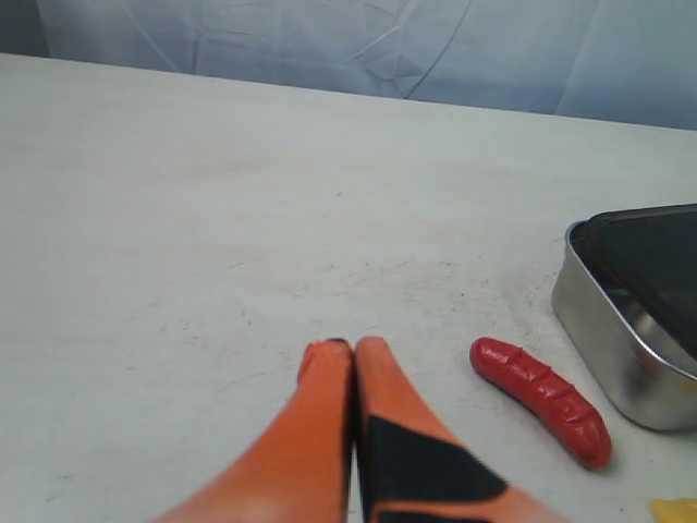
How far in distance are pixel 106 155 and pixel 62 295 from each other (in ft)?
0.59

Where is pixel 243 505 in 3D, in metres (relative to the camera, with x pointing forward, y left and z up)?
(0.061, 0.012, -0.030)

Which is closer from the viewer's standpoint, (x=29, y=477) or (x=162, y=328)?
(x=29, y=477)

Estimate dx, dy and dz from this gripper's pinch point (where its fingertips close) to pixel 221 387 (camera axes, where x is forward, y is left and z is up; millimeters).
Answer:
(190, 74, -55)

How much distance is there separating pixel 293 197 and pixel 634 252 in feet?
0.88

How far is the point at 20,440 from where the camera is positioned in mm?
269

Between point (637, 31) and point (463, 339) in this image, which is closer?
point (463, 339)

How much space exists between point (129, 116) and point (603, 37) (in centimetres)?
60.0

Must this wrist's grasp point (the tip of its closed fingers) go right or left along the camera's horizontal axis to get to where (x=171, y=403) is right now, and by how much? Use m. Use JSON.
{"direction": "left", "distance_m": 0.098}

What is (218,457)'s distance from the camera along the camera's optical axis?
278mm

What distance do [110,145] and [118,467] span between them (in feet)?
1.05

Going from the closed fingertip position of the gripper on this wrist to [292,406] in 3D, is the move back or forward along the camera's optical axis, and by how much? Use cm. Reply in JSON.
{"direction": "back", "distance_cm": 3.3}

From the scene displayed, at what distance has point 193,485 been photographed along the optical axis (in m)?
0.26

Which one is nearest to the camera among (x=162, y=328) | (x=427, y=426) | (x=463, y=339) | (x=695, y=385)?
(x=427, y=426)

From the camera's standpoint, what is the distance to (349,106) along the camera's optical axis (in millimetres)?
643

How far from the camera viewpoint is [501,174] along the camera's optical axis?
0.56 metres

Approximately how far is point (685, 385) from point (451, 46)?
21.11 inches

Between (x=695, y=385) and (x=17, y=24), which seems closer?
(x=695, y=385)

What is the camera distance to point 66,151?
1.566 feet

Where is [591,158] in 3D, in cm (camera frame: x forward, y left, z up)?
(62.5, -28.4, 9.1)

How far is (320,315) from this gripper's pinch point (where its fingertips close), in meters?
0.25

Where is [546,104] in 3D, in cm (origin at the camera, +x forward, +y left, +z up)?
(77.1, -28.5, 19.0)

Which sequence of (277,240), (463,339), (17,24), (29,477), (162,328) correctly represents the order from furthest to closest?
(17,24) > (277,240) > (463,339) > (162,328) > (29,477)

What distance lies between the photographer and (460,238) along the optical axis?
18.22 inches

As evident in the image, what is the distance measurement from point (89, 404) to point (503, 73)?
2.134 ft

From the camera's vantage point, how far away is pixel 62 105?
1.777 feet

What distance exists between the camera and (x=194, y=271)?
0.38m
